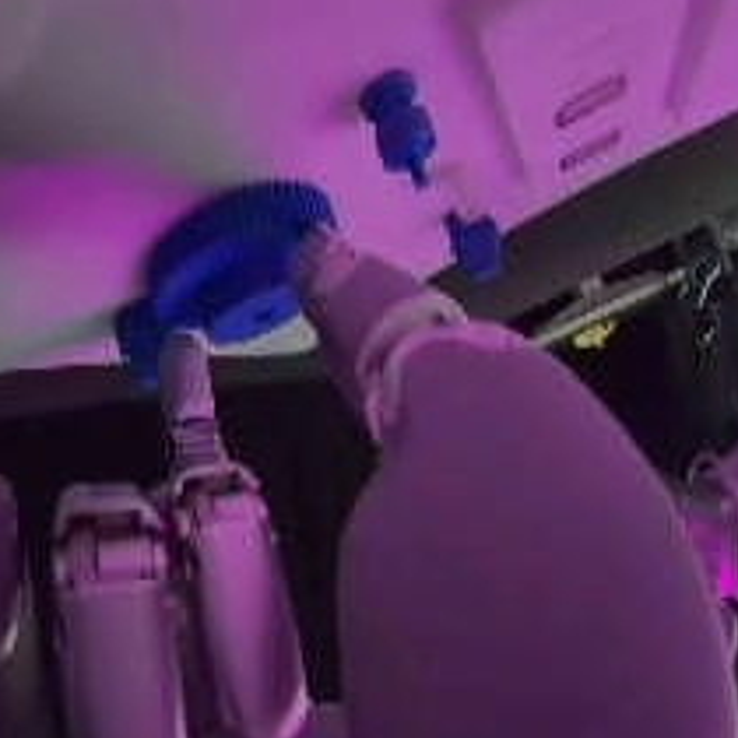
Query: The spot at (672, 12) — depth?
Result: Roughly 0.103 m.
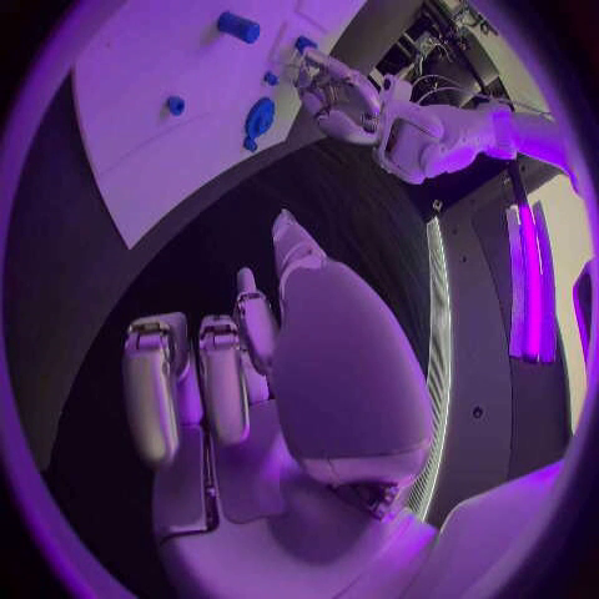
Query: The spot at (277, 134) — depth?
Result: Roughly 0.315 m.
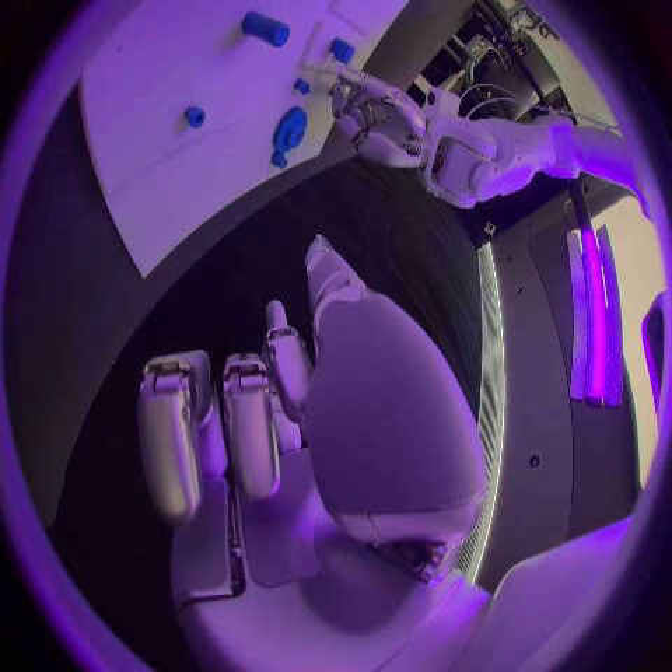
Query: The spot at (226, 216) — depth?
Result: Roughly 0.261 m.
